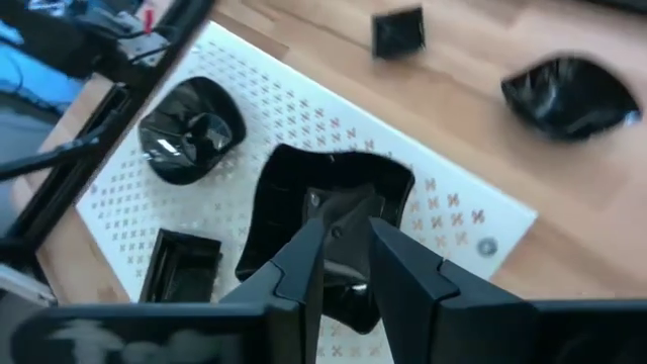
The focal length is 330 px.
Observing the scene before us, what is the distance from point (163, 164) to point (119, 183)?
0.090m

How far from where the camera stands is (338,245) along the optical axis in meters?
0.204

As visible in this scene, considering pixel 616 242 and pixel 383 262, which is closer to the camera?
pixel 383 262

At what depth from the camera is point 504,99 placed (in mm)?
342

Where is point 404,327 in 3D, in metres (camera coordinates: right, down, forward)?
(0.019, 0.034, 0.075)

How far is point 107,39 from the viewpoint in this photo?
19.24 inches

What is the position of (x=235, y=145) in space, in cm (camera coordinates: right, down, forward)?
(-6.3, -2.5, 23.8)

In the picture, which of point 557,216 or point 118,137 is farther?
point 118,137

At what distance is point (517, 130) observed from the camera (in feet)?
1.083

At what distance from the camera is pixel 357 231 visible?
20.2 cm

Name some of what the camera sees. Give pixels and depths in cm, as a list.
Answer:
- wavy plate (293, 197): 20.8 cm
- dish (571, 93): 29.8 cm

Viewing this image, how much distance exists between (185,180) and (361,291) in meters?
0.151

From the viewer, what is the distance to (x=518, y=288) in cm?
29.5

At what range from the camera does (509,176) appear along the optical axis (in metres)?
0.322

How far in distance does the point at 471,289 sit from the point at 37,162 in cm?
65.9

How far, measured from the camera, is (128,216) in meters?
0.291

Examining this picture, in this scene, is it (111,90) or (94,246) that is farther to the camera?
(111,90)

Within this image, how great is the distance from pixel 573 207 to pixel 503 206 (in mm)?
172
